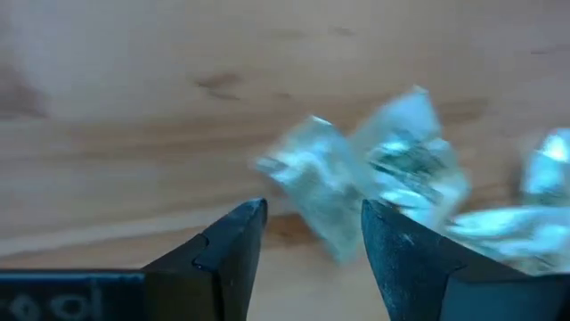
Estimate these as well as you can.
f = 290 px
* **the surface at column 82, row 149 depth (mm):** 79
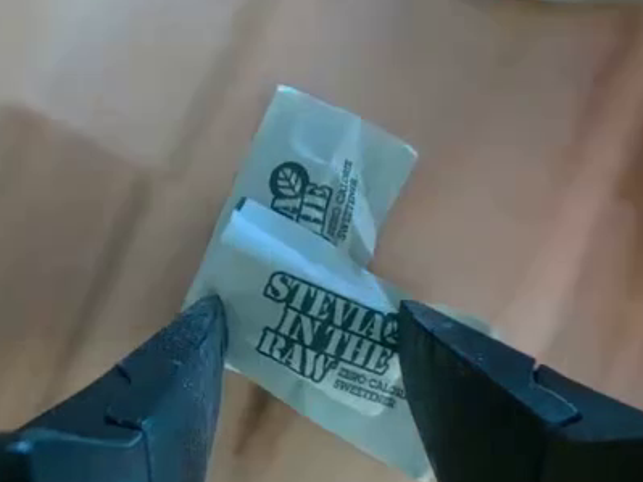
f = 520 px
* **the surface at column 105, row 281 depth (mm):** 109
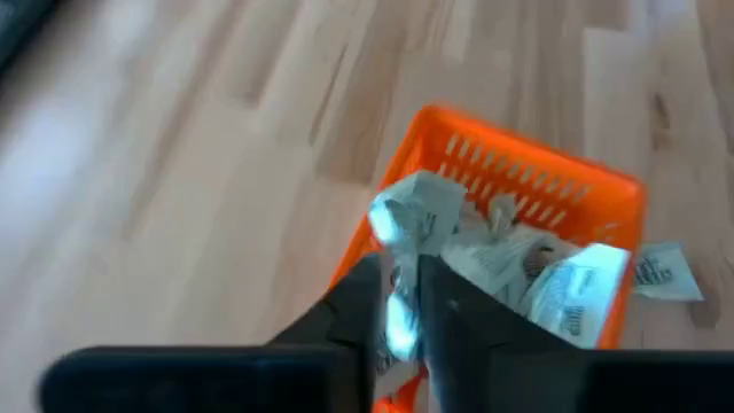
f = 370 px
* **the surface at column 187, row 360 depth (mm):** 35
